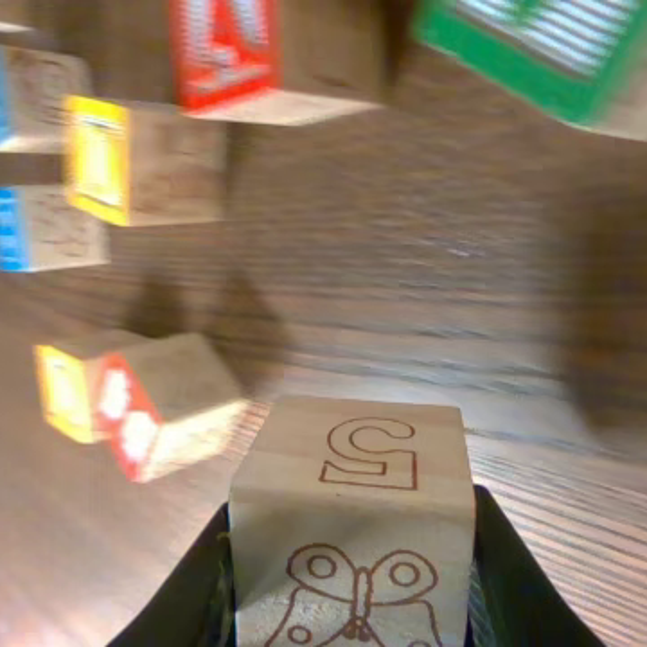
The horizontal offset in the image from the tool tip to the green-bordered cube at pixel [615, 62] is 3.2 cm right.
